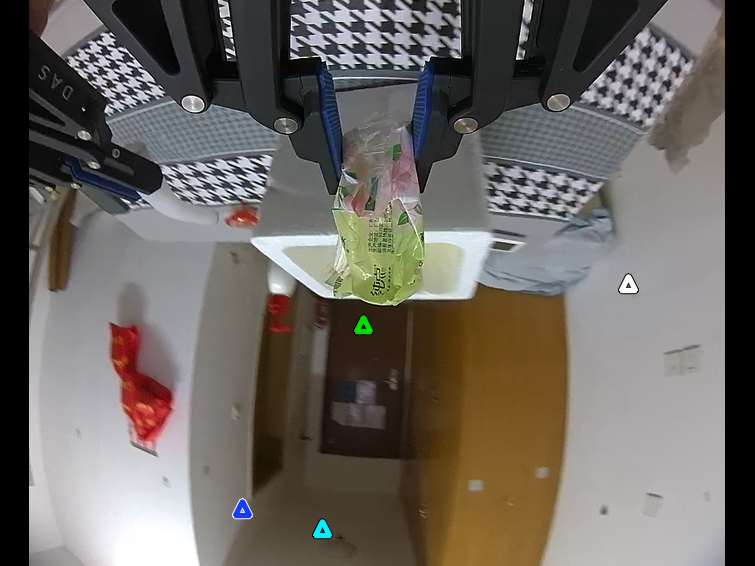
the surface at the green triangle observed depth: 12.9 ft
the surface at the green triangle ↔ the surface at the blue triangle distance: 8.8 ft
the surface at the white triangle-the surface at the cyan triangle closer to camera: the surface at the white triangle
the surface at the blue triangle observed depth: 5.2 ft
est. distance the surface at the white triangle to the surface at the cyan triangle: 10.0 ft
